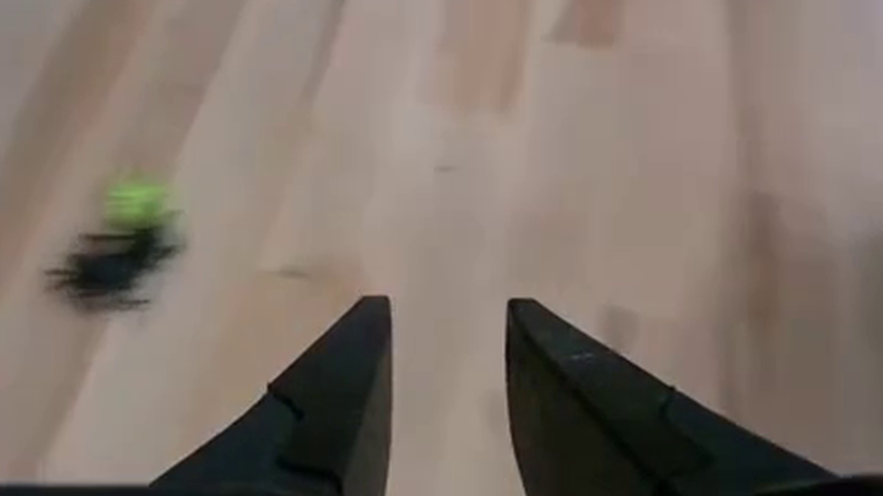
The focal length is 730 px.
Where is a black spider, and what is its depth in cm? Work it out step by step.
Position in the image: (103, 272)
Opposite edges: (52, 277), (158, 266)
Size in the image = sqrt((158 - 52)^2 + (277 - 266)^2) = 107 px
Actual size ≈ 4.0 cm
Distance = focal length * actual size / size in the image = 730 * 4.0 / 107 = 27.3 cm
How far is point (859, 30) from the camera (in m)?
0.341
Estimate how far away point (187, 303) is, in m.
0.267
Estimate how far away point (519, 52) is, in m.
0.331
